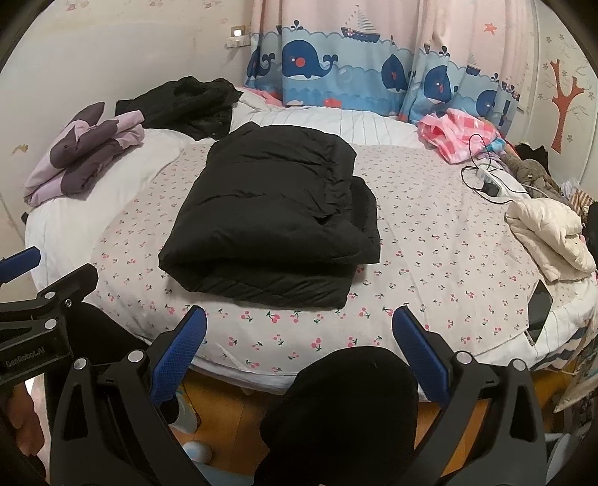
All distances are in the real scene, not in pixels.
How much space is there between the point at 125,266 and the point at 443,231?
63.9cm

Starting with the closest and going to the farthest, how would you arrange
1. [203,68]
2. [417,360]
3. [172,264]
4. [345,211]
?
[417,360]
[172,264]
[345,211]
[203,68]

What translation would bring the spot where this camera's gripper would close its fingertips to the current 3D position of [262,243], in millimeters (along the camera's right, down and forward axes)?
(-39, -36, 115)

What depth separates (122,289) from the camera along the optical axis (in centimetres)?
31.1

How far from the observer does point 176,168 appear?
0.62 meters

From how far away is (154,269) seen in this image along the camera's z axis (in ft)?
1.09

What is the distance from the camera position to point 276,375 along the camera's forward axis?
28.2cm

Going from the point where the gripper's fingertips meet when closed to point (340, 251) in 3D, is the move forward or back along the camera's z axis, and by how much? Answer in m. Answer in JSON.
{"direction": "forward", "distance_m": 0.137}

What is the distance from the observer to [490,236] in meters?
0.42

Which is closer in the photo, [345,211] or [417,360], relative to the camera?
[417,360]

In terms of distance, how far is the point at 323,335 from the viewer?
283mm

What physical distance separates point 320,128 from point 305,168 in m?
0.66

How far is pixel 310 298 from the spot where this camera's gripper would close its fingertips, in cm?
16.4

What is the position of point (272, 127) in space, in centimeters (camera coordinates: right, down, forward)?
(-4.9, -22.7, 41.2)

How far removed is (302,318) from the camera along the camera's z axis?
0.30 meters

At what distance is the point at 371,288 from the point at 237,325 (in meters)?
0.20

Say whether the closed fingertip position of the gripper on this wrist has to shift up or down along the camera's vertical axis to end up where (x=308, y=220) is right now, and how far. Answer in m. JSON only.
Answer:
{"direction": "up", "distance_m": 0.062}

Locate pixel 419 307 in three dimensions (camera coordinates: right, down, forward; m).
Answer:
(0.181, 0.096, 0.301)

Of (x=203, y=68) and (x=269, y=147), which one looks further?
(x=203, y=68)

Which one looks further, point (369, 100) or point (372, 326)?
point (369, 100)

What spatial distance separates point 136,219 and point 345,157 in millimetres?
461

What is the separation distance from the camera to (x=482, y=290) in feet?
1.02

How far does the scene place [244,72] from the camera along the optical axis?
1.09 metres

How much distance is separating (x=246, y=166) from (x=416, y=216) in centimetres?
38.2

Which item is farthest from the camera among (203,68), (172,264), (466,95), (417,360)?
(203,68)

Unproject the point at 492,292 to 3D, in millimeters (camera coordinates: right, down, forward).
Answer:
(363, 93, 306)

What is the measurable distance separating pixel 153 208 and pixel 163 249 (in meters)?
0.30
